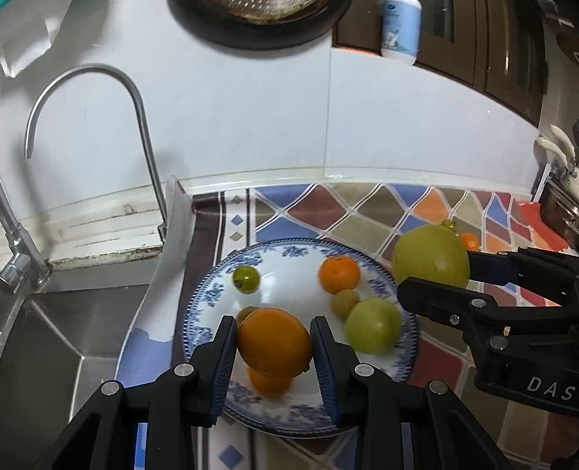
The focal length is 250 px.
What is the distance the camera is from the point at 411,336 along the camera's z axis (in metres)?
0.193

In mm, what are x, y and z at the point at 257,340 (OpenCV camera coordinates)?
(-13, 44, 99)

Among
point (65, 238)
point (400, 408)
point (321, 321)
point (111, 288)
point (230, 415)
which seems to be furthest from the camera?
point (65, 238)

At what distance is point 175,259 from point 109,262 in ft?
0.459

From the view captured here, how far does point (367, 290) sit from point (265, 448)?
0.176 meters

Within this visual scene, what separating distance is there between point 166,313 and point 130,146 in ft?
0.763

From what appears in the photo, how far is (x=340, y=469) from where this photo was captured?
114mm

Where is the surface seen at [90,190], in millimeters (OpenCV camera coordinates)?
(-301, -77, 297)

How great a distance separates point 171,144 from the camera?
29.9 centimetres

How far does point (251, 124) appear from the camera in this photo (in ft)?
1.016

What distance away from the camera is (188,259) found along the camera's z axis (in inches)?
11.03

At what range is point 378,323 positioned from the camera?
17.6 cm

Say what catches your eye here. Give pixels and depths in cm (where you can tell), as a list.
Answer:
- green tomato (246,278): 23.3 cm
- blue-and-white plate (301,422): 13.7 cm
- tall faucet (138,103): 18.1 cm
- green apple (373,325): 17.5 cm
- steel sink (21,349)

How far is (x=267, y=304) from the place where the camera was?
0.232 metres

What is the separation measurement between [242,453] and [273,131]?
0.351 meters

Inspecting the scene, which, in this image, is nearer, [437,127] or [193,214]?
[193,214]

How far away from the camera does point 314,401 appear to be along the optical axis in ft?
0.505

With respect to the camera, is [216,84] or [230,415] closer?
[230,415]
